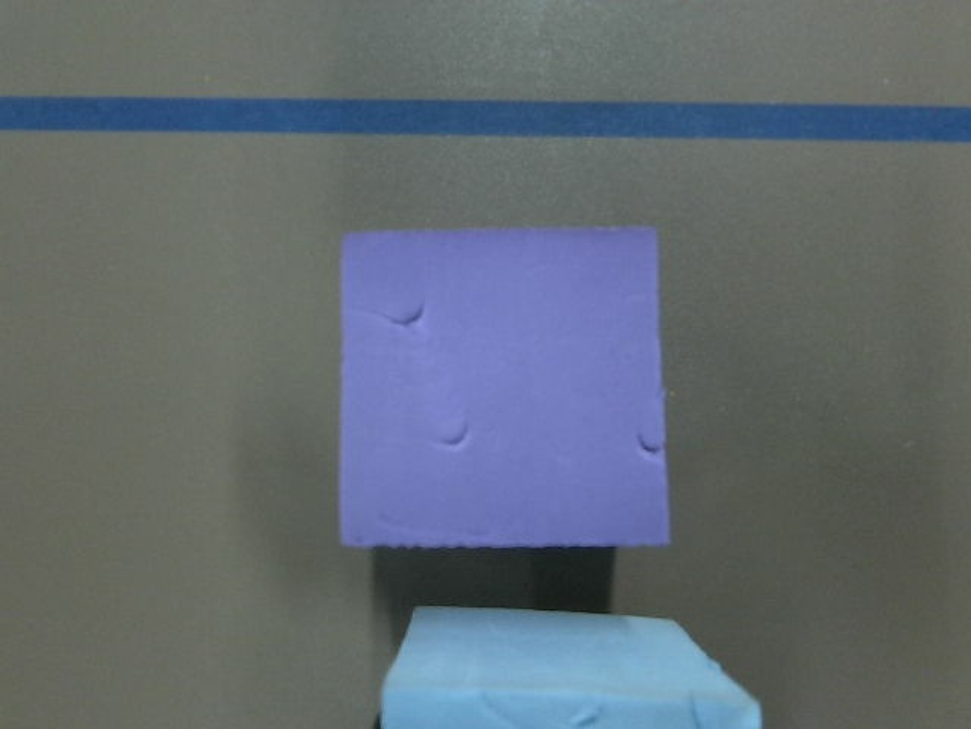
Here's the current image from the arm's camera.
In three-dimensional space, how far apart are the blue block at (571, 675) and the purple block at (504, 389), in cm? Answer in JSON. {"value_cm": 5.3}
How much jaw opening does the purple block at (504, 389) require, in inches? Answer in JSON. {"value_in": 2.4}
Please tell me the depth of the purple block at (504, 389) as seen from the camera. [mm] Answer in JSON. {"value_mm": 131}
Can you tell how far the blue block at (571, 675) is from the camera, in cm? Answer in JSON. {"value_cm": 12.5}
